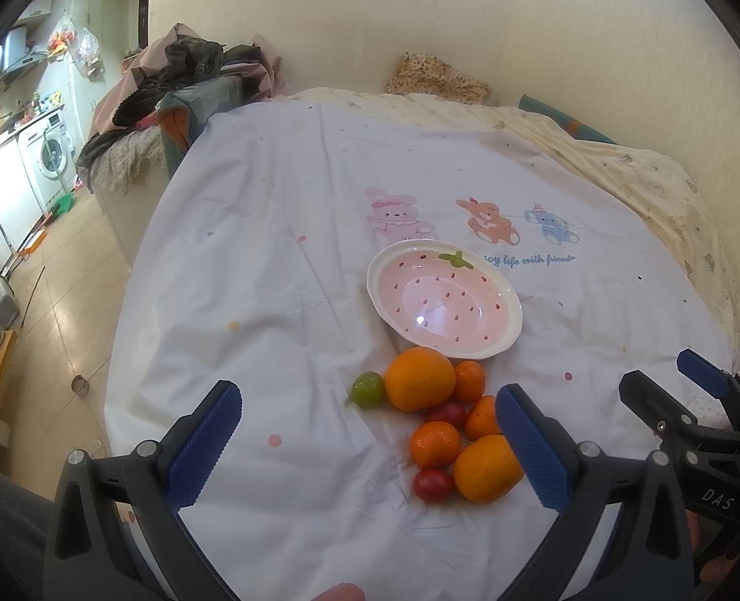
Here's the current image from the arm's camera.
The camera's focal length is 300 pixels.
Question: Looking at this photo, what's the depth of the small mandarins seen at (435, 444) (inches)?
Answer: roughly 8.5in

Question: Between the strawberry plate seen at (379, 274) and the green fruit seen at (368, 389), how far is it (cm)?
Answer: roughly 15.6cm

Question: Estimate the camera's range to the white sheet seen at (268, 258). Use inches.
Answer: roughly 13.8in

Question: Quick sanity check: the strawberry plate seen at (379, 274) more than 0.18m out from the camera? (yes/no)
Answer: yes

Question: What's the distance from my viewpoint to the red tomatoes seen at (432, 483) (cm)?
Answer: roughly 19.9cm

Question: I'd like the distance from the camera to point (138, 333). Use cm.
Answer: roughly 25.6cm

